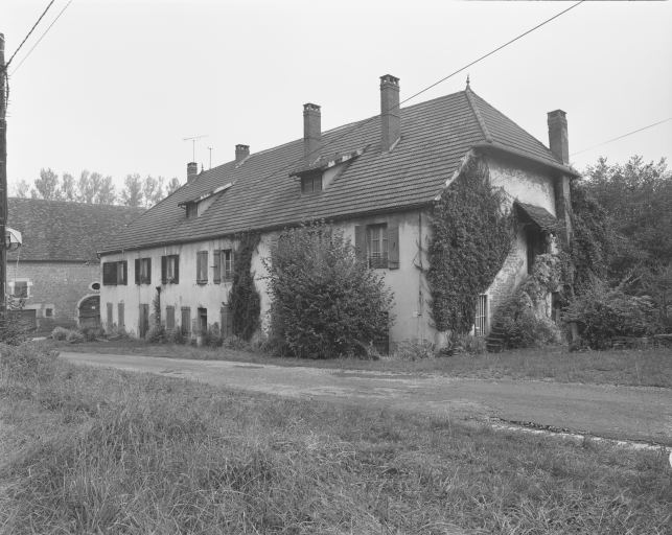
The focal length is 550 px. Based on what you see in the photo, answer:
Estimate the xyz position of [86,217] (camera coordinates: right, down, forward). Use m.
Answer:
(-19.79, -3.93, 43.88)

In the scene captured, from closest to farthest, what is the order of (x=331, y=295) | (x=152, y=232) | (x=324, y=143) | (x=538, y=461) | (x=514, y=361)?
1. (x=538, y=461)
2. (x=514, y=361)
3. (x=331, y=295)
4. (x=324, y=143)
5. (x=152, y=232)

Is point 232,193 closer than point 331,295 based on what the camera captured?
No

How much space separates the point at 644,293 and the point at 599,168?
18.7 m

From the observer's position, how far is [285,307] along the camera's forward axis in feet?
57.8

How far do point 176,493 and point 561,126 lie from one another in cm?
2193

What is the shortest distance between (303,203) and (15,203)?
99.3 feet

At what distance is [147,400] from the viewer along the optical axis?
6.40 m

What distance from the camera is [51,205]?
43.2m

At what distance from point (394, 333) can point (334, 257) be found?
309 cm

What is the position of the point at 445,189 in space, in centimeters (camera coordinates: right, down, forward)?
(336, -238, 1694)

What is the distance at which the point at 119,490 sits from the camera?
4.04 m

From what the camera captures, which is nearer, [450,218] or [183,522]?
[183,522]

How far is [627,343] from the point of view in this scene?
1396cm

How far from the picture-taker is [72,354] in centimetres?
2028

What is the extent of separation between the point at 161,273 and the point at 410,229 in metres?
16.4

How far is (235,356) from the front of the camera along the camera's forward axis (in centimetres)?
1781

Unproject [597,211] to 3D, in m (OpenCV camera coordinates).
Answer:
(10.40, -2.23, 22.05)

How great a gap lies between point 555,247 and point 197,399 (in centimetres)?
1683

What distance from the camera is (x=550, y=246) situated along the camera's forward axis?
20469 mm

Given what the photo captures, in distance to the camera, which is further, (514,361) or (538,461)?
(514,361)

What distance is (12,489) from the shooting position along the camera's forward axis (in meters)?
4.07

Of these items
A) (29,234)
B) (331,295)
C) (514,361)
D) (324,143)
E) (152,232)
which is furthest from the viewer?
(29,234)
